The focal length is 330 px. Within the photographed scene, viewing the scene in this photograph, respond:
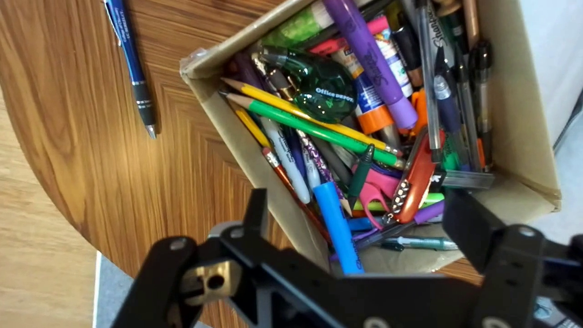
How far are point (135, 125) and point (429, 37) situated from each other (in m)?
0.264

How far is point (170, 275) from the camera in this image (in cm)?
9.4

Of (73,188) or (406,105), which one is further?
(73,188)

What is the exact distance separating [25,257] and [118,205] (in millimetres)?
1487

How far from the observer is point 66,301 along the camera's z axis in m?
1.531

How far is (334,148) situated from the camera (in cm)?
28.9

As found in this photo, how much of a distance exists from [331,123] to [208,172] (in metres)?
0.147

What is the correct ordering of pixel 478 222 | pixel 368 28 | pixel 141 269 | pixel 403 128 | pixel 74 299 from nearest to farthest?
1. pixel 141 269
2. pixel 478 222
3. pixel 368 28
4. pixel 403 128
5. pixel 74 299

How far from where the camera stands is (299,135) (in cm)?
27.4

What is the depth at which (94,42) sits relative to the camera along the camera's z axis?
0.292 meters

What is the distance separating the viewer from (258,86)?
0.812 ft

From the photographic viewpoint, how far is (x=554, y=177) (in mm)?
249

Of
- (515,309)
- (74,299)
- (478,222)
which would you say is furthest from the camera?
(74,299)

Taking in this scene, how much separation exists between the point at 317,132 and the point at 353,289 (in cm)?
18.3

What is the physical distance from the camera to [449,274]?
0.382 metres

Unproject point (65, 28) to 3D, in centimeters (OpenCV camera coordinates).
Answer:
(-19.6, -11.9, 28.8)

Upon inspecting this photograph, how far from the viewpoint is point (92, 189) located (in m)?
0.336

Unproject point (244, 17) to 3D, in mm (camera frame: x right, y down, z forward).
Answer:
(-42, -129, 287)

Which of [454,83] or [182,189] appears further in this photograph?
[182,189]

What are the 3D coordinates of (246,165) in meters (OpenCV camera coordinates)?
(-0.032, -0.001, 0.226)

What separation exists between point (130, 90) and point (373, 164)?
229 millimetres

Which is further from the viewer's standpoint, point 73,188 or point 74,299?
point 74,299

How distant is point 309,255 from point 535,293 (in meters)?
0.197
